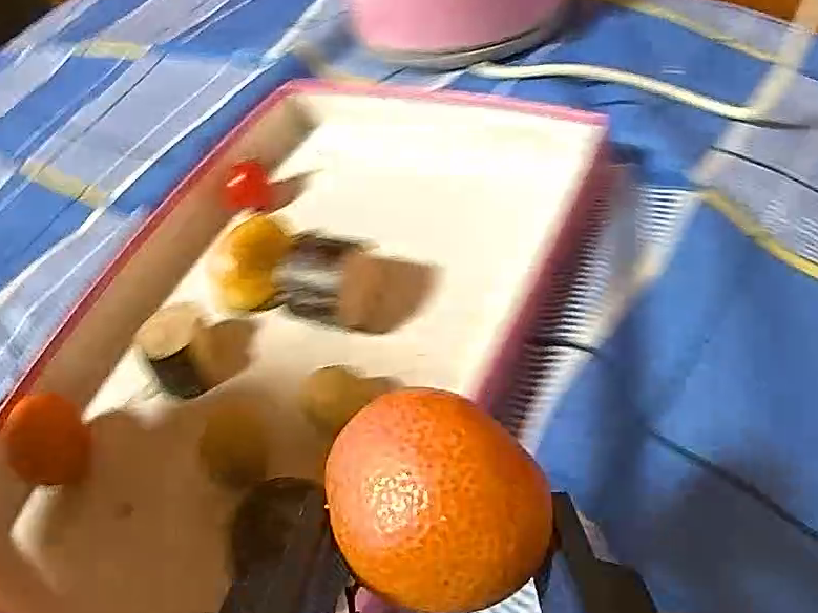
**Question:** Who is nearer to the camera, the tangerine or the orange fruit? Use a full sentence.
**Answer:** Of the tangerine and the orange fruit, the one in front from the camera's view is the tangerine.

**Question:** Can you estimate how wide the tangerine actually is? No need to be exact. Use a full sentence.
**Answer:** A grasp on the tangerine requires a jaw opening of about 34mm.

**Question:** Using depth, how far is the orange fruit at (47, 440) from the tangerine at (438, 500)? No need to be exact. Use a full sentence.
**Answer:** As the crow flies, the orange fruit to the tangerine is 197mm.

